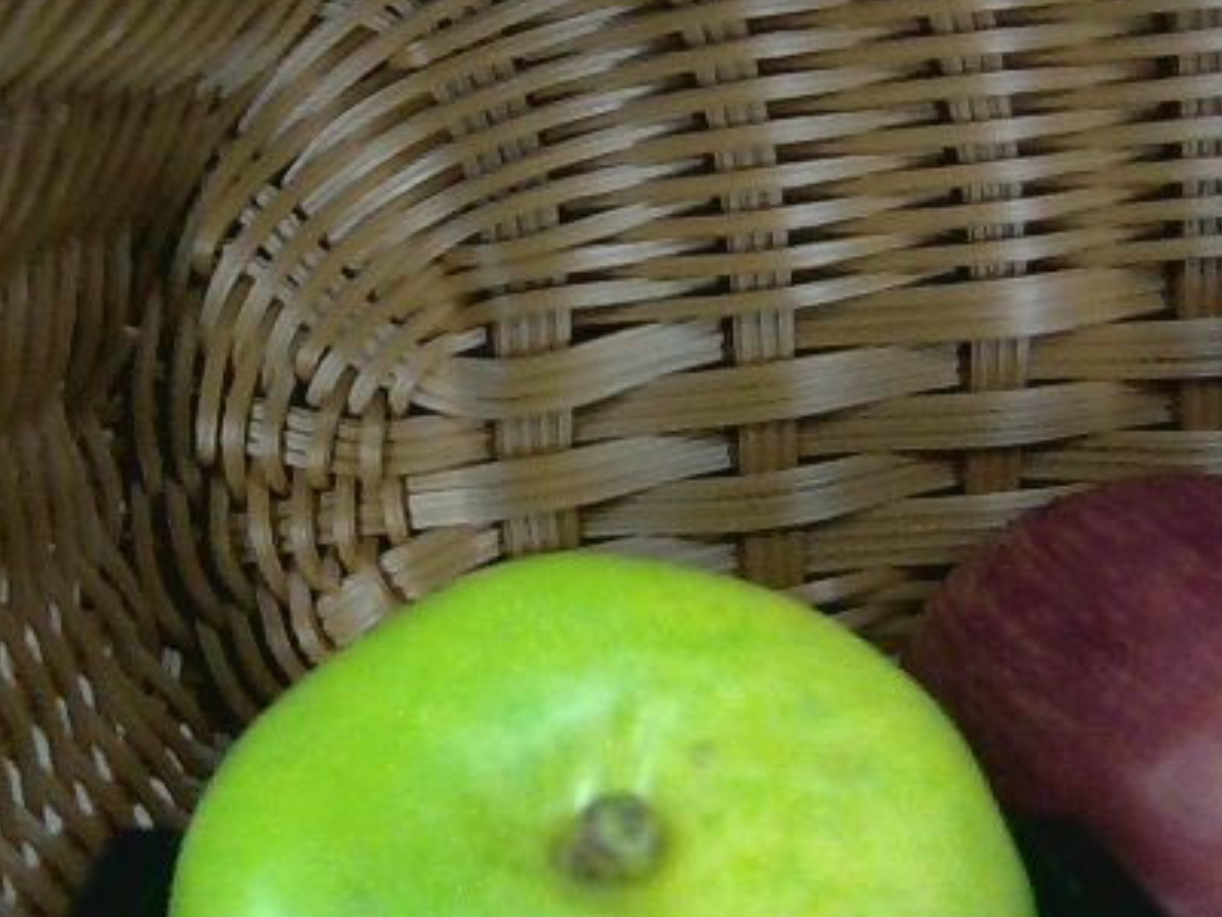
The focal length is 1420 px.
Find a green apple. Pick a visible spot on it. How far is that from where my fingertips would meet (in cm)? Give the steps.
Where the fingertips would meet: pixel (587, 860), depth ≈ 16.0 cm
Green apple: pixel (609, 820), depth ≈ 12.4 cm
Forward = object depth − fingertip depth = 12.4 − 16.0 = -3.6 cm
Right of the fingertips ≈ -0.1 cm
Down from the fingertips ≈ -1.6 cm
Straight-line distance = √(forward² + right² + down²) = √((-3.6)² + (-0.1)² + (-1.6)²) = 3.9 cm
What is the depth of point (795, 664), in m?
0.14
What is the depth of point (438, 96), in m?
0.19
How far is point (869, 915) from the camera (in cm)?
11.9
